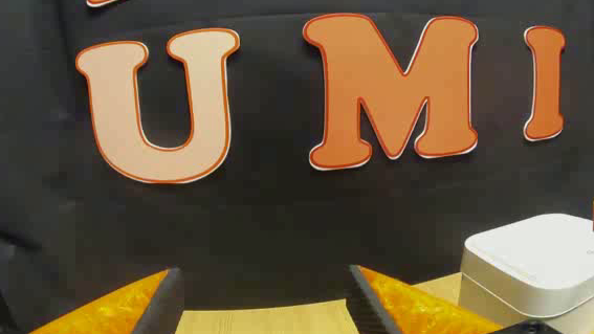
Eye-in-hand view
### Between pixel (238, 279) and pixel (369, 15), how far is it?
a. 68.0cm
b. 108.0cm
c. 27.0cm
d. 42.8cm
a

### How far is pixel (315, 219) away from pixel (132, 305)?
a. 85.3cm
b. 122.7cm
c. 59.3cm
c

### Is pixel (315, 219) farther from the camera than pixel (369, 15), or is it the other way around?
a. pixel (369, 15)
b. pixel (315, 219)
b

